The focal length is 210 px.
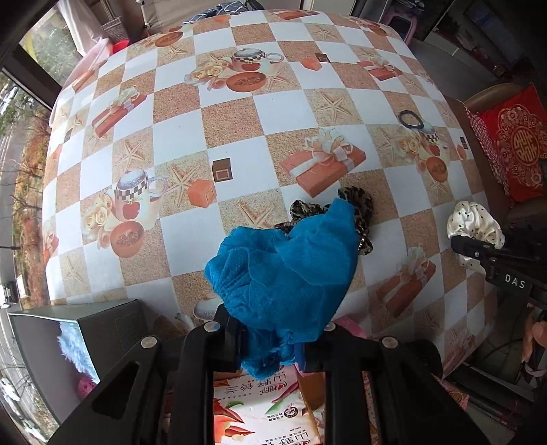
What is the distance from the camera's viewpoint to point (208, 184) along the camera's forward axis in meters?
0.209

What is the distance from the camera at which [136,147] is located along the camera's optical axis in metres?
0.209

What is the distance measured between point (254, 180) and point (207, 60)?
0.217 metres

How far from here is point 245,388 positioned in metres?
0.161

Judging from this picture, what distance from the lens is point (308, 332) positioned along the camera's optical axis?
0.230ft

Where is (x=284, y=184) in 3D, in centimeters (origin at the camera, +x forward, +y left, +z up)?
(21.2, -1.6, 5.1)

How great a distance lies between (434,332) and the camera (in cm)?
20.5

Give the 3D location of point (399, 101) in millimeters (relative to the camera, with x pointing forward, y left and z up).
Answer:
(232, -205, 206)

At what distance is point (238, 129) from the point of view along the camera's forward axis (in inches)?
8.49

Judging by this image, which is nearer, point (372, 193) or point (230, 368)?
point (230, 368)

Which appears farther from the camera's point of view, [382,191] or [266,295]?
[382,191]

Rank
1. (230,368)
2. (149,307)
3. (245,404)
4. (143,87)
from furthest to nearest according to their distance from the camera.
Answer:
1. (143,87)
2. (149,307)
3. (245,404)
4. (230,368)

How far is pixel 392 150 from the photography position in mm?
223

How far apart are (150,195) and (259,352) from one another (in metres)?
0.203

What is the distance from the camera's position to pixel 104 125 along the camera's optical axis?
0.683 feet

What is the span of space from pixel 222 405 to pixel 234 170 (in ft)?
0.759

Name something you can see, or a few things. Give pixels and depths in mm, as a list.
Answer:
- grey box (99,328): 117 mm
- blue cloth (283,270): 75 mm
- table (178,144): 211 mm

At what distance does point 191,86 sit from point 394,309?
385 mm
